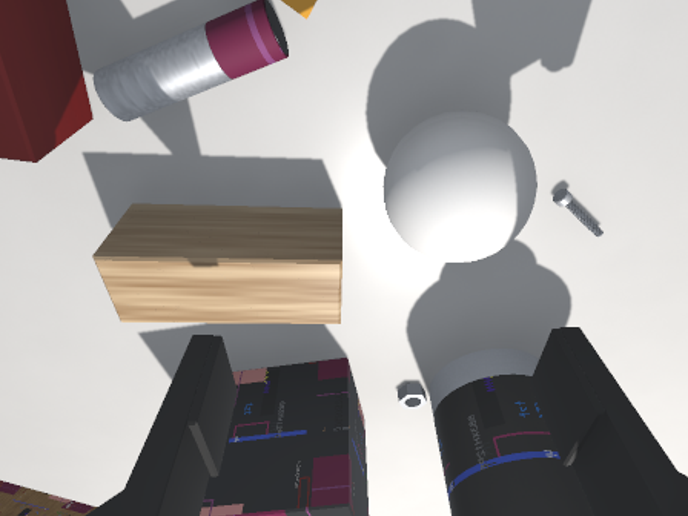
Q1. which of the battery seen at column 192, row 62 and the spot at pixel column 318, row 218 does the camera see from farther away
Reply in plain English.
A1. It's the spot at pixel column 318, row 218.

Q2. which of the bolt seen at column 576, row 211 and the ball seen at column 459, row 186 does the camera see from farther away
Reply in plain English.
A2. It's the bolt.

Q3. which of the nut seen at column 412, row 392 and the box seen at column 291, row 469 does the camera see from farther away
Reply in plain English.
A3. It's the nut.

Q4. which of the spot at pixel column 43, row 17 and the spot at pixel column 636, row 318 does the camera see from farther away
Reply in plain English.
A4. It's the spot at pixel column 636, row 318.

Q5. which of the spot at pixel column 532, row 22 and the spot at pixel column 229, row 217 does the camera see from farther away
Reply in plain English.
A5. It's the spot at pixel column 229, row 217.

